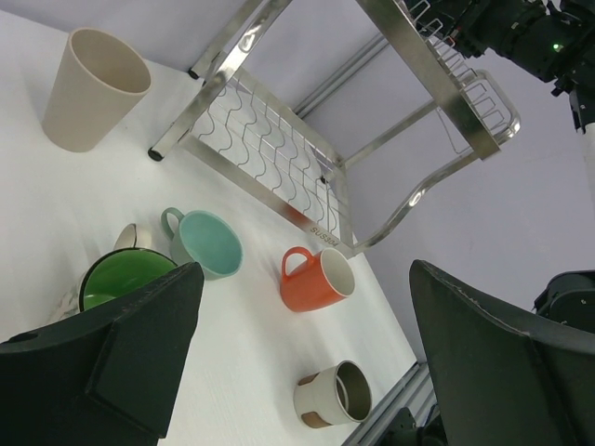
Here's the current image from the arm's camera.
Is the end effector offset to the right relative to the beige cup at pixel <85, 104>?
yep

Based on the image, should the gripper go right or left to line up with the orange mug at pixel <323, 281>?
right

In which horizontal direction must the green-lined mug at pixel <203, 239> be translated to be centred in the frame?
right

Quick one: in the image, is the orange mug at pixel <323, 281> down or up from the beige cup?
down

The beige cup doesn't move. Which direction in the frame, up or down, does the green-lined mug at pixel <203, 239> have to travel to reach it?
up

